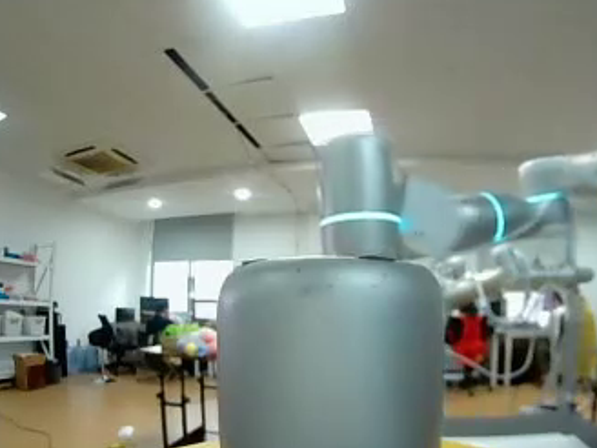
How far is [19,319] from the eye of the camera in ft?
11.583

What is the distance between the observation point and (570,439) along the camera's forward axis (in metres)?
0.464

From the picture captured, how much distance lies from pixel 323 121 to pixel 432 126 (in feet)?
3.238

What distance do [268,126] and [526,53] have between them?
7.403 ft

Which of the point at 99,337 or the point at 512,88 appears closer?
the point at 512,88

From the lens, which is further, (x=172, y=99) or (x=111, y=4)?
(x=172, y=99)

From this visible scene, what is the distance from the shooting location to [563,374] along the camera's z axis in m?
1.731

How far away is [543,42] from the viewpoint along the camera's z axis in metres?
1.932

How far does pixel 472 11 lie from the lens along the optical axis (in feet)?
6.056

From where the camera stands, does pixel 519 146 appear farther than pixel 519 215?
Yes

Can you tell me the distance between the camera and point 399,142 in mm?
3676

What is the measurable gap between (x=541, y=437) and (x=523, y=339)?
4.217 meters

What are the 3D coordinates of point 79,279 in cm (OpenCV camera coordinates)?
(-305.7, 65.5, 470.0)

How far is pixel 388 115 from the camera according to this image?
10.413 feet

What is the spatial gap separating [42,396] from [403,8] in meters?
4.479

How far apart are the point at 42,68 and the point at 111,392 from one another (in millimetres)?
3264

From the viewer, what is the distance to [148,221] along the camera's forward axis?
597.0 centimetres

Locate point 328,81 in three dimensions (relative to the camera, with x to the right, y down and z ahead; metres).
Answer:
(0.201, -1.071, 2.737)

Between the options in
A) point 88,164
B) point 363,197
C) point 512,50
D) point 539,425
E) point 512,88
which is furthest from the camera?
point 88,164

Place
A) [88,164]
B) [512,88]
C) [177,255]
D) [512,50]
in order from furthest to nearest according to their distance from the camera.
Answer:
[177,255]
[88,164]
[512,88]
[512,50]

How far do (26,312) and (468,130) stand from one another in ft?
17.423

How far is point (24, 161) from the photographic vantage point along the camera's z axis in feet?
11.982

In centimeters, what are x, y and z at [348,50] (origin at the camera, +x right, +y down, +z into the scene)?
(30.2, -116.6, 237.2)
